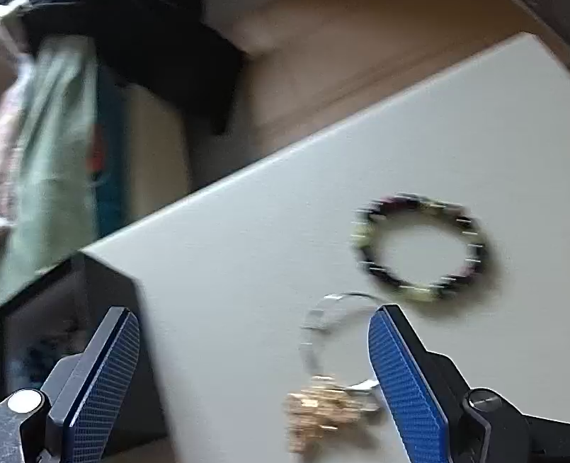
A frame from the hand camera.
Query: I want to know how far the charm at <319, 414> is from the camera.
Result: The camera depth at the charm at <319, 414> is 20.5 centimetres.
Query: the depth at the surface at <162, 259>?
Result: The distance from the camera to the surface at <162, 259> comes out to 29.5 centimetres.
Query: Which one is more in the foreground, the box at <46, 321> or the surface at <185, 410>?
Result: Between the box at <46, 321> and the surface at <185, 410>, the lens is nearest to the surface at <185, 410>.
